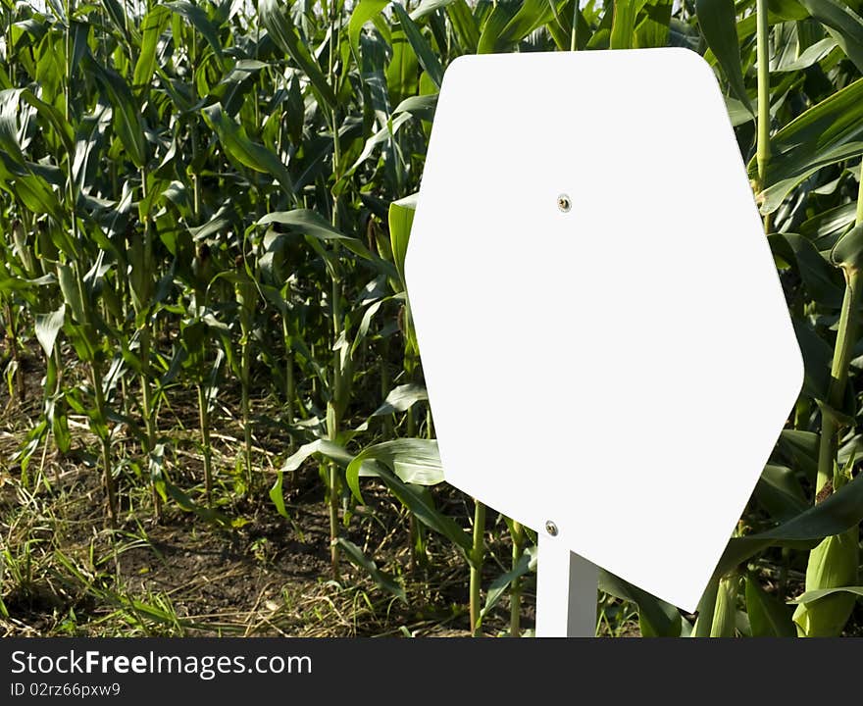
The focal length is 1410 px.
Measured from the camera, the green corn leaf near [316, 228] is 3.257 m away.
